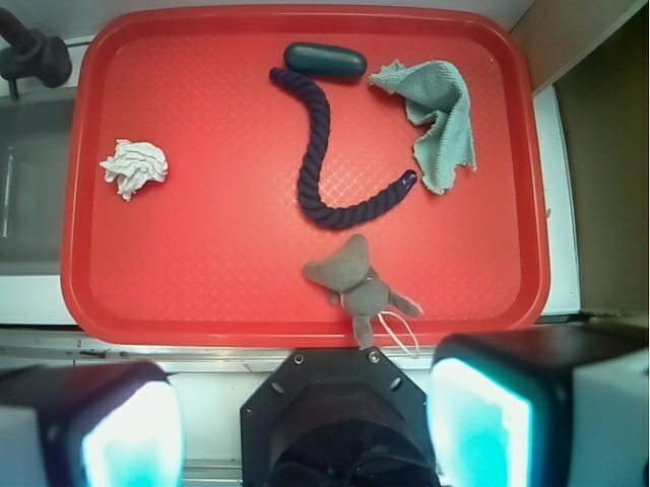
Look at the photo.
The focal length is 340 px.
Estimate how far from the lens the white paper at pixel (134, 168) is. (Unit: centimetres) 25.7
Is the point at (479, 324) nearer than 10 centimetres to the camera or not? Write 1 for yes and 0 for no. 0
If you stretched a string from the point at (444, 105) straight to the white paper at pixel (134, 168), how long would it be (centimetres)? 24.8
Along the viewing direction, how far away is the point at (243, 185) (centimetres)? 27.9
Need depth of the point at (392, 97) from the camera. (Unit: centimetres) 28.5
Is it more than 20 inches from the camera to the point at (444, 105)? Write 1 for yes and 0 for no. 0
